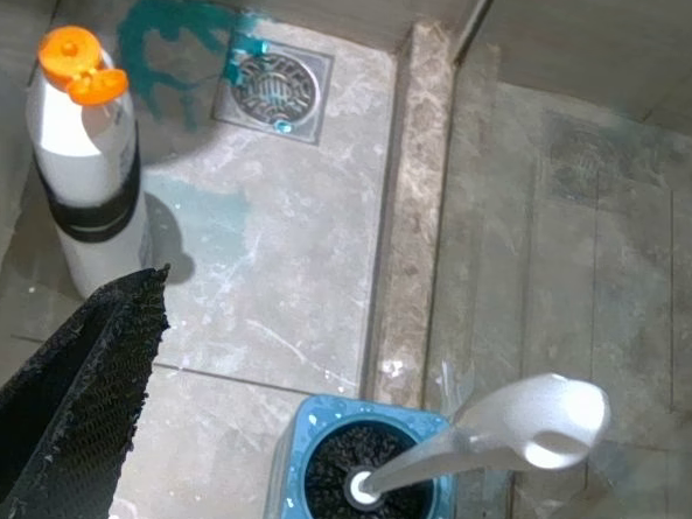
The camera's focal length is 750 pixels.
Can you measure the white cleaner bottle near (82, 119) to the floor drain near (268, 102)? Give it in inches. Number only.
13.2
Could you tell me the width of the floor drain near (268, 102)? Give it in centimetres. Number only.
8.1
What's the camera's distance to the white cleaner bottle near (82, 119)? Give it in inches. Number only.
15.7
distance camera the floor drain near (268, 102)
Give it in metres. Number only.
0.711
